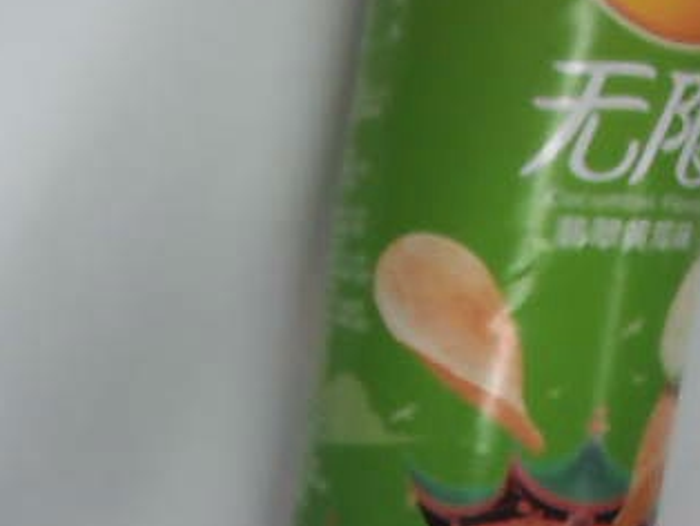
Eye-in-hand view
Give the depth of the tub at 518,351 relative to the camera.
Approximately 14.9 centimeters
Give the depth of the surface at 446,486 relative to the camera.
Approximately 15.0 centimeters
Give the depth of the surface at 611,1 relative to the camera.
Approximately 14.8 centimeters
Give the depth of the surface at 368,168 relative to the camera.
Approximately 16.5 centimeters
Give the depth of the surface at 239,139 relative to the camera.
Approximately 21.8 centimeters
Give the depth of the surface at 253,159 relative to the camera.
Approximately 21.8 centimeters
